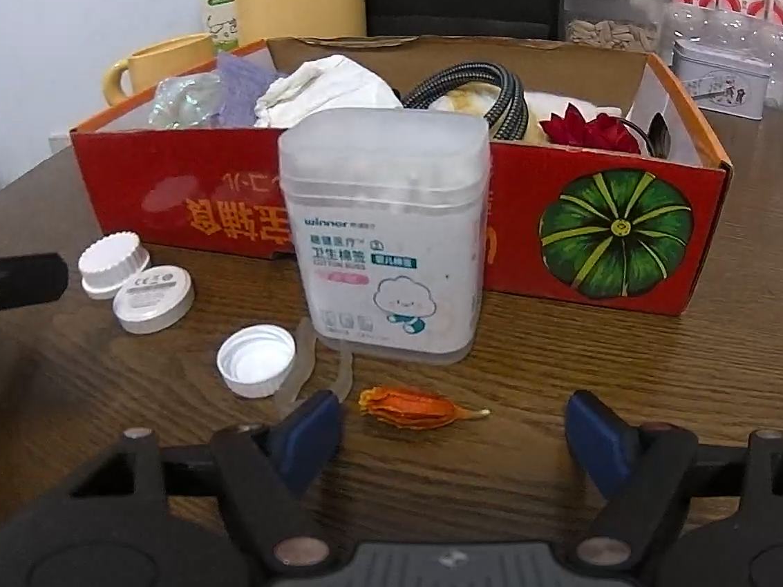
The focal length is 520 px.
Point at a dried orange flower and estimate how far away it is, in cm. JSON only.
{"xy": [412, 406], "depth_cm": 15.5}
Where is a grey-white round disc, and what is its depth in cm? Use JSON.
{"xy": [154, 297], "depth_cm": 20.1}
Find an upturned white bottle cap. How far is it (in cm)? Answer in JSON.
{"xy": [256, 360], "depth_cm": 17.6}
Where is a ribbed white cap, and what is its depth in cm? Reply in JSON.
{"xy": [111, 264], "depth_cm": 21.1}
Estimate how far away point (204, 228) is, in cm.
23.5
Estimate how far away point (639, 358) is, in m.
0.188
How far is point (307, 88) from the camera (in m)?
0.289
